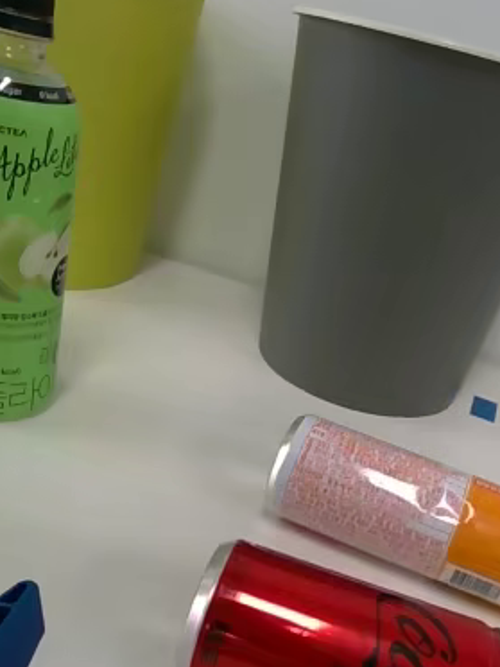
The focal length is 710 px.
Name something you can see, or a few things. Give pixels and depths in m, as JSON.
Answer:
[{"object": "red can", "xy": [348, 658], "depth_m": 0.213}]

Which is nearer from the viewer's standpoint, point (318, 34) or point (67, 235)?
point (67, 235)

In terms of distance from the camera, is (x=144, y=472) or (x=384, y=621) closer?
(x=384, y=621)

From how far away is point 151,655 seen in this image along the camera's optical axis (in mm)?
256

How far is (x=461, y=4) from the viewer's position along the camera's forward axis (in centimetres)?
53.3

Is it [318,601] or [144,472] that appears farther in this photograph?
[144,472]

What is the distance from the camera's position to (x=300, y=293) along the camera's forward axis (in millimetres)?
467

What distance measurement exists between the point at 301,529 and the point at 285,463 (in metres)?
0.042

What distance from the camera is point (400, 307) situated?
0.437 m

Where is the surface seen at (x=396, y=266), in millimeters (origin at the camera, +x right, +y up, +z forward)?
(89, 40, 426)

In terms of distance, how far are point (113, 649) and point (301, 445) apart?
0.120 meters

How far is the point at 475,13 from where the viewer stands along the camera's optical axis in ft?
1.744

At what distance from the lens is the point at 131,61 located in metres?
0.500

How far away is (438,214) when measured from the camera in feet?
1.336

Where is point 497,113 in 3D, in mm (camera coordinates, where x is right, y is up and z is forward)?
(132, 117, 376)

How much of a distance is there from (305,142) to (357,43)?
70mm

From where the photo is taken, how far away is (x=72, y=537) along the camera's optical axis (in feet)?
1.008
